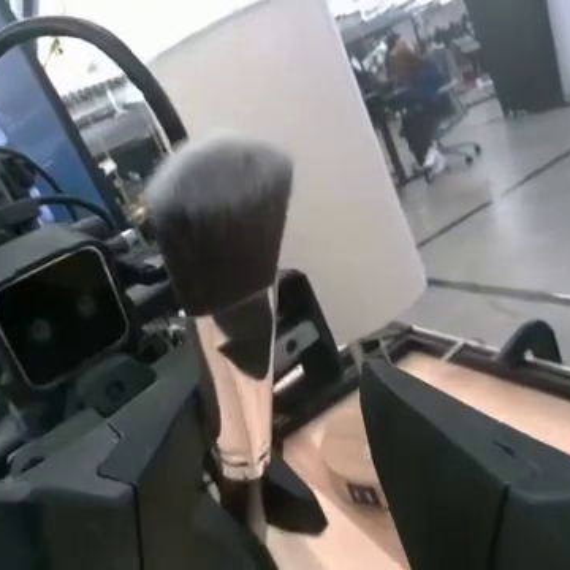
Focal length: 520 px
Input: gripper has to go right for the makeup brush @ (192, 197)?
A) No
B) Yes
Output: A)
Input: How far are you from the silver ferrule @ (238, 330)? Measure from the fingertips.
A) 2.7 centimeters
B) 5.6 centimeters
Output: A)
